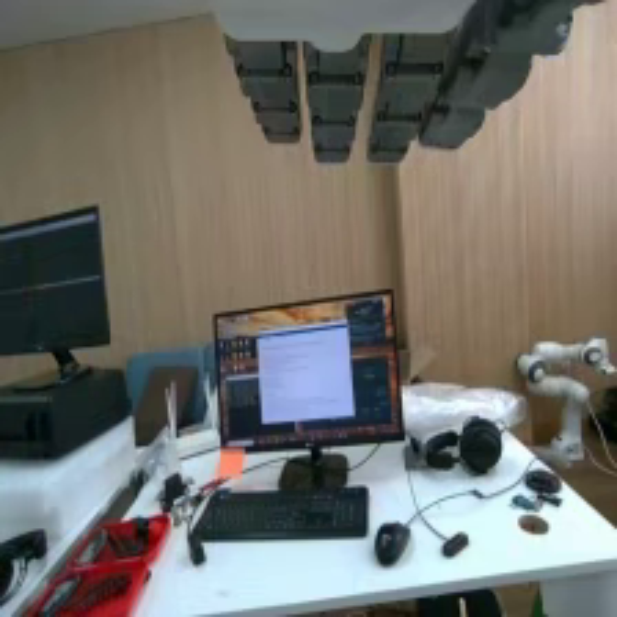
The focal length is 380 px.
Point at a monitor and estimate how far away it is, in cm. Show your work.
Position in the image: (235, 392)
Edges: (218, 381), (397, 364)
Apparent size = sqrt((397 - 218)**2 + (381 - 364)**2) = 180 px
True size ~ 52.0 cm
Distance from the camera = focal length * true size / apparent size = 380 * 52.0 / 180 = 109.8 cm
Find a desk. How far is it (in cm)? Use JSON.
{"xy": [249, 563], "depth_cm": 82.9}
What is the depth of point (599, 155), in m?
2.562
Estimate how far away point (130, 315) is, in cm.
271.9
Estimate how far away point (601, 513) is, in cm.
220.8
